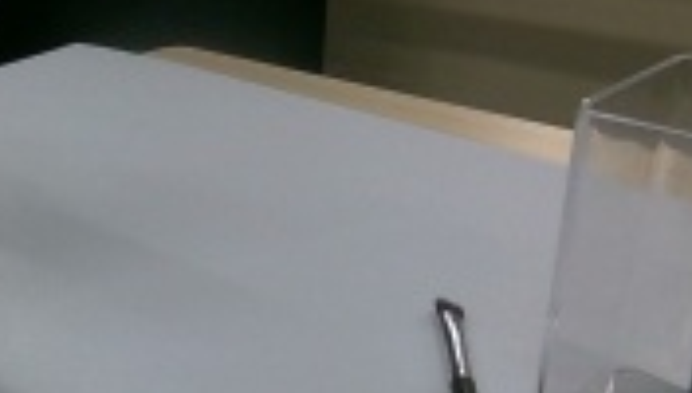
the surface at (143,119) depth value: 51.2 cm.
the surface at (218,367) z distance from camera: 28.1 cm.
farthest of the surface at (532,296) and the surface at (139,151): The surface at (139,151).
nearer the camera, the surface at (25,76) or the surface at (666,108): The surface at (666,108).
